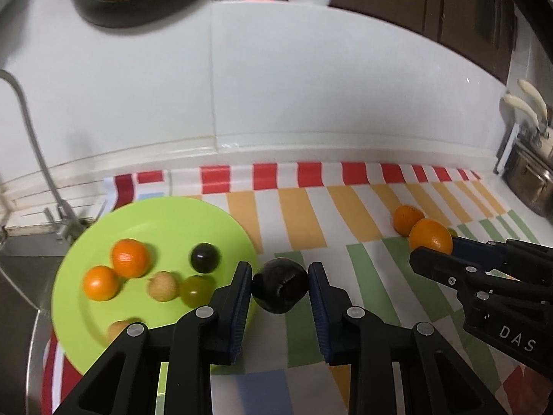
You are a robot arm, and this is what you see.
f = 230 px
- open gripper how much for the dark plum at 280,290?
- 3.1 centimetres.
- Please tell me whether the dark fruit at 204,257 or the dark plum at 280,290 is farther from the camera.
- The dark fruit.
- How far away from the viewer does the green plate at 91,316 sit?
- 14.8 centimetres.
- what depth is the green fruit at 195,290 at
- 16.6 centimetres.
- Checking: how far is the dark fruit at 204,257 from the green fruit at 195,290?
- 3.4 centimetres.
